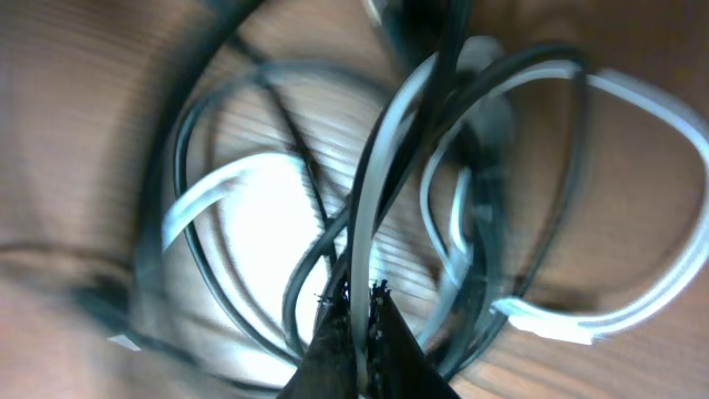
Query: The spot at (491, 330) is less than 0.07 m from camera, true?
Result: No.
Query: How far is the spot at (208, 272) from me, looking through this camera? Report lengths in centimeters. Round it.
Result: 16 cm.
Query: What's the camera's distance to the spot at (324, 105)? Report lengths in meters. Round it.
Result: 0.13 m.
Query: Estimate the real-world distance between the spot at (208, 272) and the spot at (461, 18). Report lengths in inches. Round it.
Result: 5 in.
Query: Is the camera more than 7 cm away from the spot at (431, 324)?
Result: Yes.
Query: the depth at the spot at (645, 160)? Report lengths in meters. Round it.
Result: 0.12 m.
